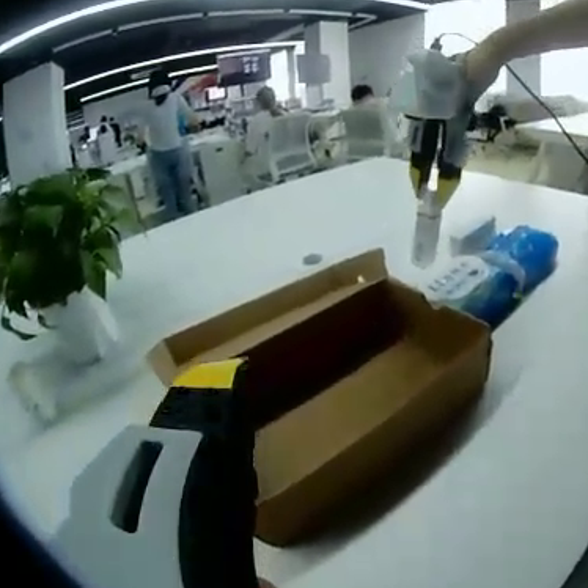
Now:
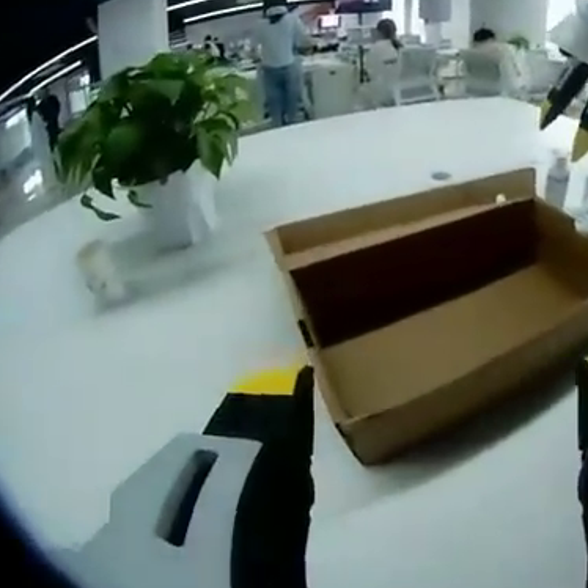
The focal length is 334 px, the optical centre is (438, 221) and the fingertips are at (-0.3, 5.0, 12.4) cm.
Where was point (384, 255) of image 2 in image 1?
[264, 352]
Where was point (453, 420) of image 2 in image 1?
[336, 501]
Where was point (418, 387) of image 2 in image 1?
[303, 471]
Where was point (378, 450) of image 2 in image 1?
[284, 533]
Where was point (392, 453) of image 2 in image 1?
[295, 535]
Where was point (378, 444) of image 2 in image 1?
[282, 527]
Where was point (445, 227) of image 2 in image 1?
[313, 318]
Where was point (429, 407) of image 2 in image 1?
[314, 490]
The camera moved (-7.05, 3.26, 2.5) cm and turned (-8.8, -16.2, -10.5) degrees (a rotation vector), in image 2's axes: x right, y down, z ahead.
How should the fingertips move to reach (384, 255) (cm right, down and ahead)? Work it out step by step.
In image 1: (264, 352)
Lens distortion: too large to triangulate
Depth ≈ 30.9 cm
Right of the camera = (x − centre x) × depth ÷ focal length = (384 − 438) × 30.9 ÷ 334 = -5.0 cm
Down from the camera = (y − centre y) × depth ÷ focal length = (255 − 221) × 30.9 ÷ 334 = 3.1 cm
Offset = (right, down, depth) − fingertips = (-5.0, 3.1, 30.9) − (-0.3, 5.0, 12.4) = (-4.7, -1.9, 18.5) cm
Would closing now pinch that exact spot? no
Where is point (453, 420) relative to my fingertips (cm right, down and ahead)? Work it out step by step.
In image 1: (336, 501)
Lens distortion: too large to triangulate
Depth ≈ 21.9 cm
Right of the camera ≈ 1.1 cm
Down from the camera ≈ 15.0 cm
Offset = (right, down, depth) − fingertips = (1.1, 15.0, 21.9) − (-0.3, 5.0, 12.4) = (1.4, 10.0, 9.5) cm
Would closing now pinch that exact spot? no
